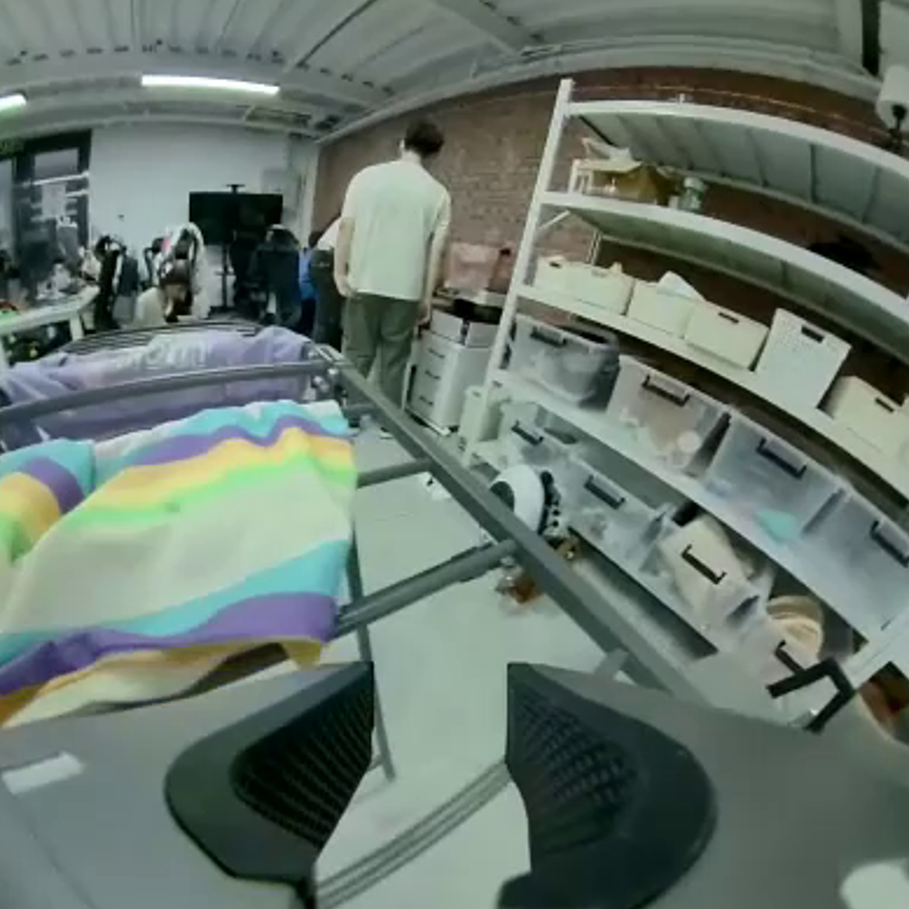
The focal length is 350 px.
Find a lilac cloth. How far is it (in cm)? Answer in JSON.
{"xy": [232, 351], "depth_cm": 45.0}
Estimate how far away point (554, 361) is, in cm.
144.8
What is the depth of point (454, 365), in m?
2.084
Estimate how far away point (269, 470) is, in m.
0.217
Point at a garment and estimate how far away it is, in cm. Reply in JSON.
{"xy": [377, 325], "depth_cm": 193.8}
